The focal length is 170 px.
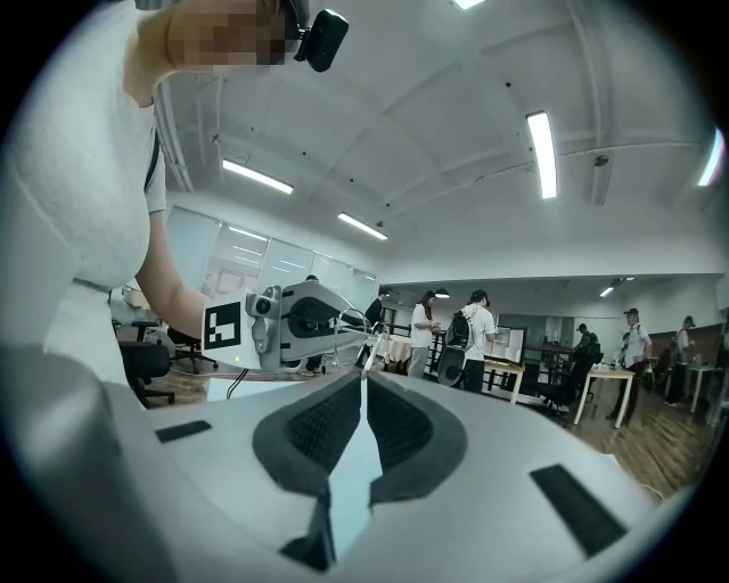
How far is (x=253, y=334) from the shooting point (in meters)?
0.178

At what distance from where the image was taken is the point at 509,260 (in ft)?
8.945

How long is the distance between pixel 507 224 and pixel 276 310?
4.168 meters

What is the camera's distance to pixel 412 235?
14.745 feet

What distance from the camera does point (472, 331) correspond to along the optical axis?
1.803 metres

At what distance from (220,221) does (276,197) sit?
145.6cm

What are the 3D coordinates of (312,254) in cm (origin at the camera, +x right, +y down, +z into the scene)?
(-131.1, -88.5, 431.9)

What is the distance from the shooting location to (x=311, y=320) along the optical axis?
0.728 ft

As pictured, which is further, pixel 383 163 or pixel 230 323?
pixel 383 163

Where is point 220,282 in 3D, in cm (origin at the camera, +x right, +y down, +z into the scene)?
(-328.0, -12.8, 328.7)

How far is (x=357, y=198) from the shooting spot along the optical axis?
3.629 metres

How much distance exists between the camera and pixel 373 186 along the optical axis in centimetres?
330.6

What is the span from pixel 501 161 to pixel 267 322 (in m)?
3.456

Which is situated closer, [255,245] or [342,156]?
[342,156]

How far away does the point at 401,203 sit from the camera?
3.595 m

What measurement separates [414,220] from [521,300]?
142.14 inches

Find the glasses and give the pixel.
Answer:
(370, 351)

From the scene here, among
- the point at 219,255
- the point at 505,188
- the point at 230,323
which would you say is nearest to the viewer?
the point at 230,323
